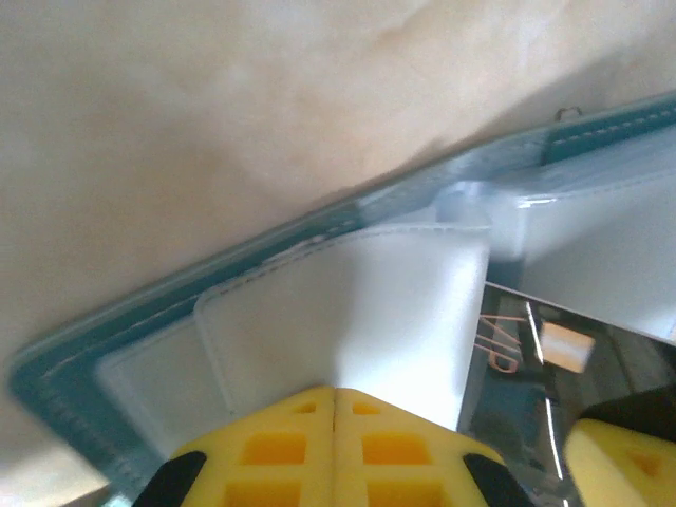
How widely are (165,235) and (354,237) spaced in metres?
0.032

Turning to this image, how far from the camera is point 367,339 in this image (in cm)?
8.7

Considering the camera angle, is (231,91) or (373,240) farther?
(373,240)

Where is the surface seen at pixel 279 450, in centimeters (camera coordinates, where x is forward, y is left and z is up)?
(7.2, 0.9, -3.4)

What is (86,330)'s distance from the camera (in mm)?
60

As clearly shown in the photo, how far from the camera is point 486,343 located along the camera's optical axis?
0.100 metres

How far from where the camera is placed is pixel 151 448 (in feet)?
0.247

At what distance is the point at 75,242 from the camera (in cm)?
5.4

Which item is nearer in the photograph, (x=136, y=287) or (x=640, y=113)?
(x=136, y=287)

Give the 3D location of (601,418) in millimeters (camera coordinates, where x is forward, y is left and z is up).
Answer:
(89, -59, -35)

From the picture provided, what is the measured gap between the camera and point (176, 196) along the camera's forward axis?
0.057m

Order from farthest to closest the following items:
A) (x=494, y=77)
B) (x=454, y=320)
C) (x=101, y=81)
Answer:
(x=454, y=320), (x=494, y=77), (x=101, y=81)

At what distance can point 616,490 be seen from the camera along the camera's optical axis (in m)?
0.075

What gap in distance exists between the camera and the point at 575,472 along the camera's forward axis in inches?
3.53

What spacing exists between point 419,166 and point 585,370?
5.9 centimetres

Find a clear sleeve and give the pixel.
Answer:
[359,306]

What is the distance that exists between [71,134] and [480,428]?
0.360 feet

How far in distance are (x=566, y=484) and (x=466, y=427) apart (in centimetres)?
2.6
